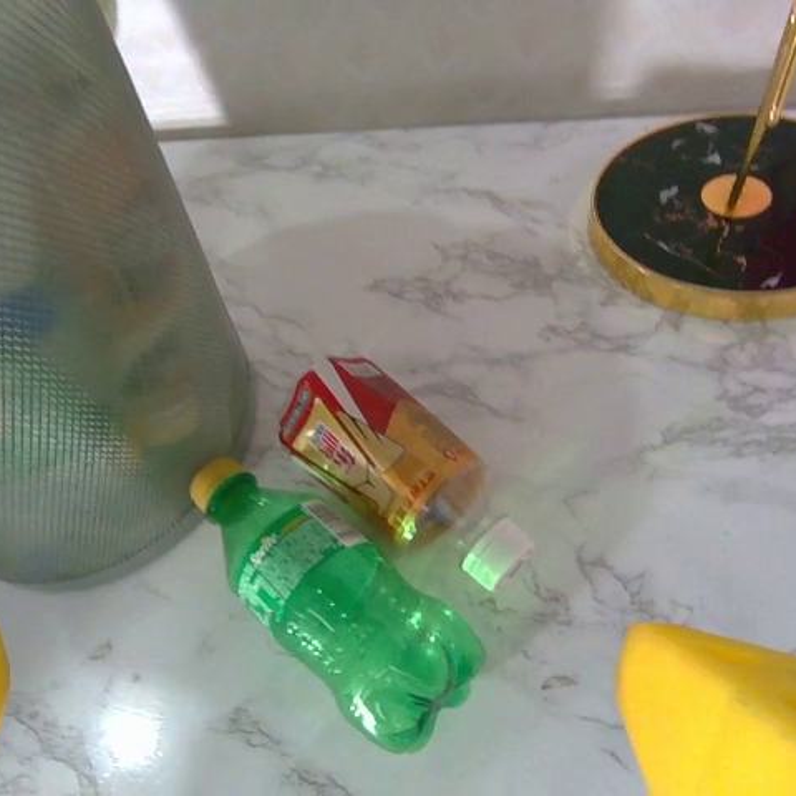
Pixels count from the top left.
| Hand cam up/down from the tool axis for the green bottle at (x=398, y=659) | down |
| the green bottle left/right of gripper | right |
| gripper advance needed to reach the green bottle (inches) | 4.7 |
